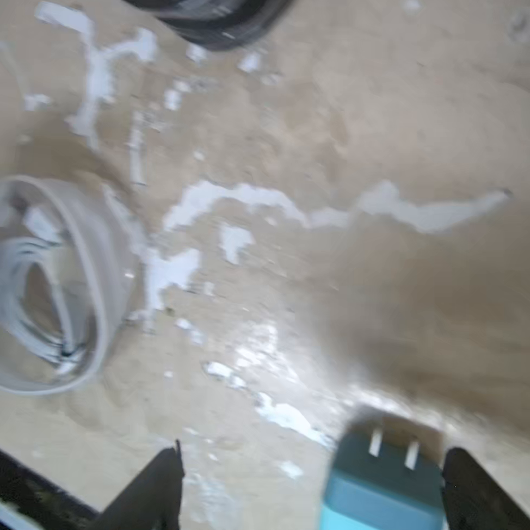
In the pointing direction, the distance still to close between the jaws and the teal plug at 381,514 is 12 mm.
To aim the arm at the teal plug at 381,514, jog it 23 mm to the right and 38 mm down.
